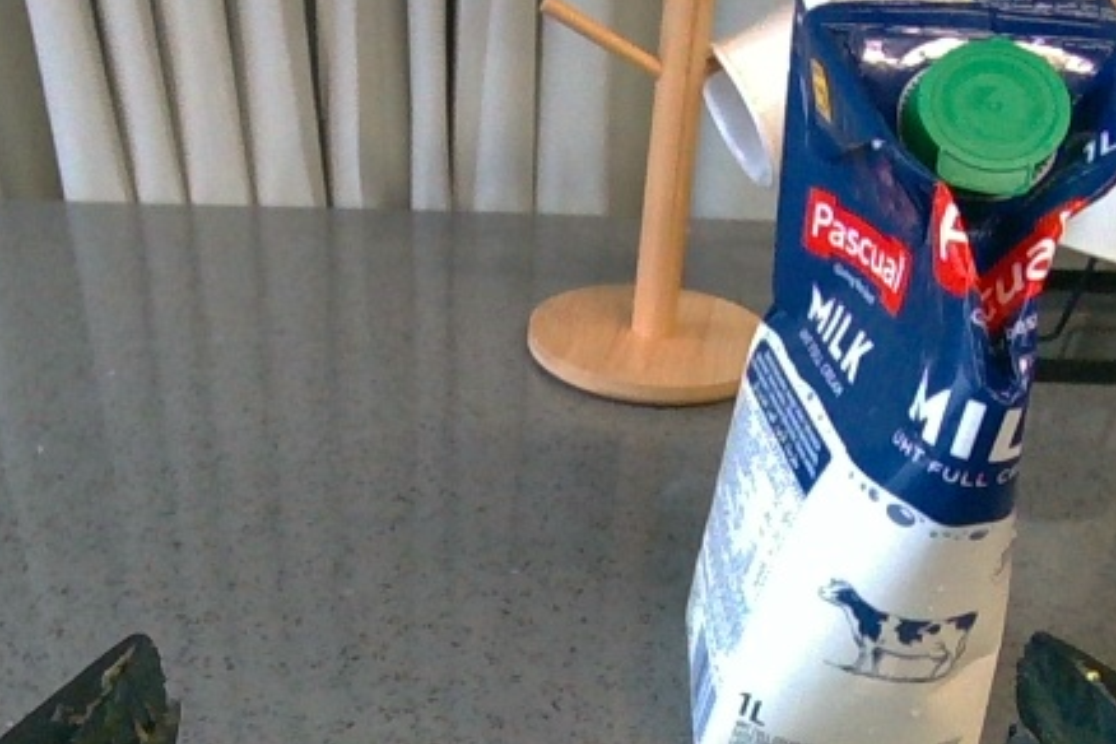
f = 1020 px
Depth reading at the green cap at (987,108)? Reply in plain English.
The depth of the green cap at (987,108) is 20.0 cm.

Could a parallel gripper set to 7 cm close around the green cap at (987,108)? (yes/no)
Yes.

